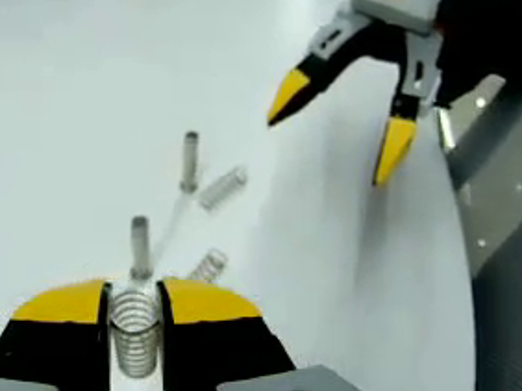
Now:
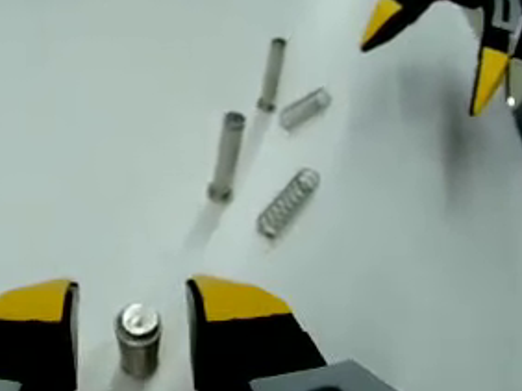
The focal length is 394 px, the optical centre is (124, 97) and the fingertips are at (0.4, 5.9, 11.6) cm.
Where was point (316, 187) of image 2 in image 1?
[225, 264]
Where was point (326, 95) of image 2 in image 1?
[244, 172]
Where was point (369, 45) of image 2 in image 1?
[277, 118]
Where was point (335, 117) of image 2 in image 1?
[257, 188]
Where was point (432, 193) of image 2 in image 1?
[345, 255]
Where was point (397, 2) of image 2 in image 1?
[305, 76]
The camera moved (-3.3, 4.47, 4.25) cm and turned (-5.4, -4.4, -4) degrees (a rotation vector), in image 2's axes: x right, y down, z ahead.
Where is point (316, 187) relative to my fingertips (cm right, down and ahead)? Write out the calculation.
Match in image 1: (225, 264)
Lens distortion: too large to triangulate
Depth by eye ~ 22.3 cm
Right of the camera ~ 12.1 cm
Down from the camera ~ 5.7 cm
From the fingertips = (right, down, depth) - fingertips = (12.1, 5.7, 22.3) - (0.4, 5.9, 11.6) = (11.7, -0.2, 10.7) cm
Between the fingers? no
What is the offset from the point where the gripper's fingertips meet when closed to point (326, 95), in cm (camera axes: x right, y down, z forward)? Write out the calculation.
Match in image 1: (244, 172)
Lens distortion: too large to triangulate
Depth by eye ~ 28.6 cm
Right of the camera ~ 16.2 cm
Down from the camera ~ -0.1 cm
From the fingertips = (right, down, depth) - fingertips = (16.2, -0.1, 28.6) - (0.4, 5.9, 11.6) = (15.8, -6.0, 17.0) cm
Between the fingers? no
